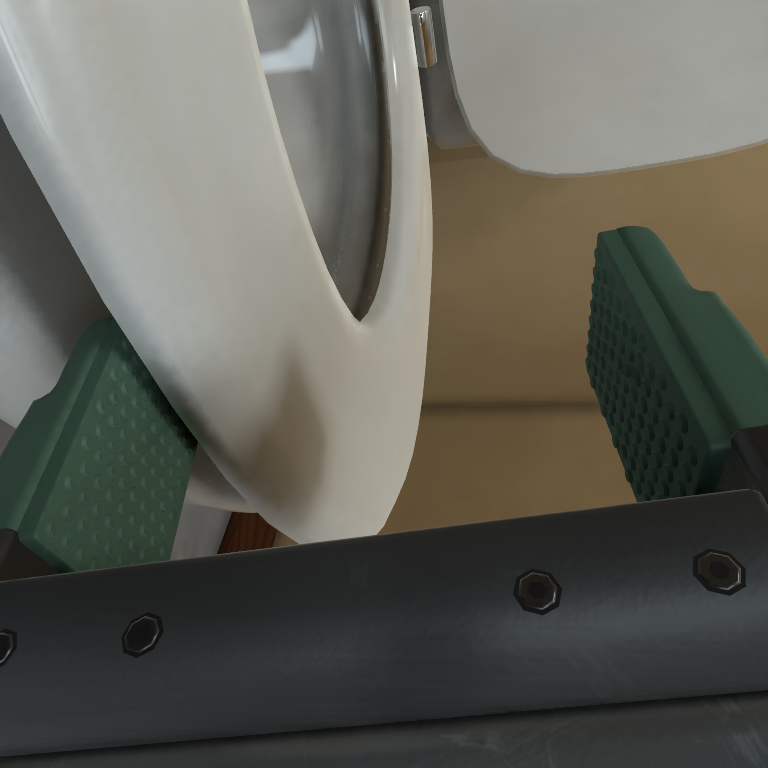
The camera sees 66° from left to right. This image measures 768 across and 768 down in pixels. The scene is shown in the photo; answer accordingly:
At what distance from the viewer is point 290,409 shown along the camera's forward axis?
6.04 inches

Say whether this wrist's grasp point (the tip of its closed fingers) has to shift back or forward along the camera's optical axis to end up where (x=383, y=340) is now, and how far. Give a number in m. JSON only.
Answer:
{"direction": "forward", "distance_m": 0.159}

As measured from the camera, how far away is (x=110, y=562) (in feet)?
0.34

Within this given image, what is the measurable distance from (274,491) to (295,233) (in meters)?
0.07

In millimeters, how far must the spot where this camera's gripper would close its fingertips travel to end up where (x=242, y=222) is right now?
39

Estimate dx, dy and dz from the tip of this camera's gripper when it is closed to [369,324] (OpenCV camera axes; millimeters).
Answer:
(-4, -20, 160)

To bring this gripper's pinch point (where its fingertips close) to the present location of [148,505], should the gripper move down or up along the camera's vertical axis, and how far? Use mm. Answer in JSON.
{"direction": "down", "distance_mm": 34}

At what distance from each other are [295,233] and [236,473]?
68 millimetres

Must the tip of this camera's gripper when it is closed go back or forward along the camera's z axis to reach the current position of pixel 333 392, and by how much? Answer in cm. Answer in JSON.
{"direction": "forward", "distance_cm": 6.1}

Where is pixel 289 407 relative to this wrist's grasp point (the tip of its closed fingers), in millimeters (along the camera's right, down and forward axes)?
(-22, 15, 22)

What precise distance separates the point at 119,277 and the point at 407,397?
238 mm

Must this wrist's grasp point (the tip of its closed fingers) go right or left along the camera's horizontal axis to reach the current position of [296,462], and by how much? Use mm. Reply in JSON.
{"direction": "left", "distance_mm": 21}

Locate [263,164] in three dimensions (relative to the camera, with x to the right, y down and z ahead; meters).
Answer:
(-0.030, -0.054, 0.145)

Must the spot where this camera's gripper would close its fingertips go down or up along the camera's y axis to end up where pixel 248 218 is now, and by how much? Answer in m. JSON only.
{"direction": "up", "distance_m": 0.029}

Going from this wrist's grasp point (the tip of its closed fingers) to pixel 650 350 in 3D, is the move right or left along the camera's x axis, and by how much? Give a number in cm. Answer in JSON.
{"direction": "right", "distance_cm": 4.5}

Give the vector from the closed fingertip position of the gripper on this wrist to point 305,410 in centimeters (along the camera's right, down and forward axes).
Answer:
(-1.9, 1.7, 3.3)

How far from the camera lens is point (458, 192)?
87.0 centimetres

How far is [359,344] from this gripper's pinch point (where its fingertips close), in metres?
0.11

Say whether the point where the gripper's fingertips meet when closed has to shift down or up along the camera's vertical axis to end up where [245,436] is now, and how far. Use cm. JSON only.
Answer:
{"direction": "down", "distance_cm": 2.1}

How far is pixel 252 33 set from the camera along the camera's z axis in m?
0.15
